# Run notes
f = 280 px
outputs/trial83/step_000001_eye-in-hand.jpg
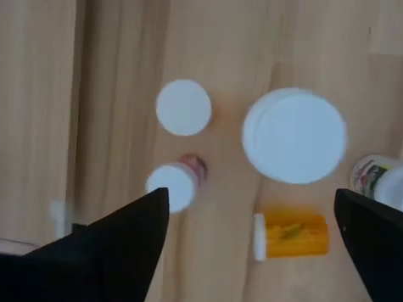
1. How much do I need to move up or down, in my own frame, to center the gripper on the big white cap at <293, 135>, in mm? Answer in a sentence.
In the end effector frame, the vertical misalignment between the approach axis and the big white cap at <293, 135> is 12 mm up.
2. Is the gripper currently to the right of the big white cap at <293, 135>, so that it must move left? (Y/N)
N
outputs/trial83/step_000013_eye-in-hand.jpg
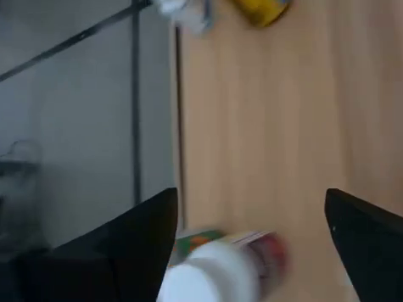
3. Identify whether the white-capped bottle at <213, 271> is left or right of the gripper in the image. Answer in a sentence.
Measured against the claw, the white-capped bottle at <213, 271> lies left.
